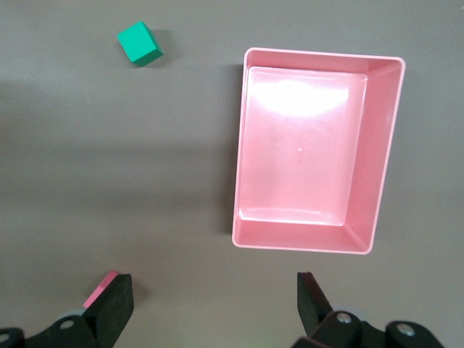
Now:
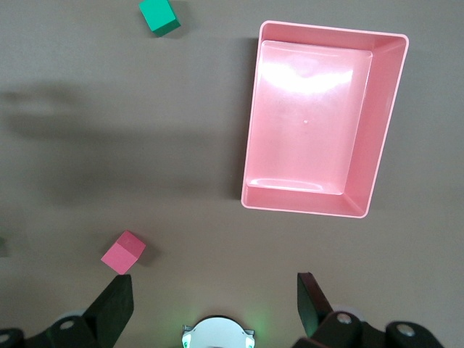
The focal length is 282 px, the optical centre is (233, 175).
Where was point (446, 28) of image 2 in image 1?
[443, 48]
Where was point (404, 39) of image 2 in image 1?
[399, 62]
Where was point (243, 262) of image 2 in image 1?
[240, 301]
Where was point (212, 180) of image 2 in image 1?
[202, 214]
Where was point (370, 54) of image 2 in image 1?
[365, 77]
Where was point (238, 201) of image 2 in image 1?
[230, 238]
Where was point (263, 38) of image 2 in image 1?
[250, 65]
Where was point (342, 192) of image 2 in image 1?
[343, 223]
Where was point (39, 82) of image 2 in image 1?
[16, 117]
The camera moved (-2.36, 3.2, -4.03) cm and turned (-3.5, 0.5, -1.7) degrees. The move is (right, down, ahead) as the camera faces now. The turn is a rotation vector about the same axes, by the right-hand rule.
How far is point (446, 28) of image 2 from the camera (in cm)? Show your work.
Same point in image 1: (443, 48)
Lens distortion: small
Without the rotation = (443, 48) rotated by (3.5, -0.5, 1.7) degrees = (449, 34)
Disparity in y = 34 - 28 = 6 px, too small to triangulate
Depth by eye ~ 52.5 cm
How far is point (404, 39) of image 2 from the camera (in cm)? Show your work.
Same point in image 1: (399, 62)
Lens distortion: small
Without the rotation = (399, 62) rotated by (3.5, -0.5, 1.7) degrees = (404, 47)
Disparity in y = 47 - 39 = 8 px, too small to triangulate
Depth by eye ~ 44.9 cm
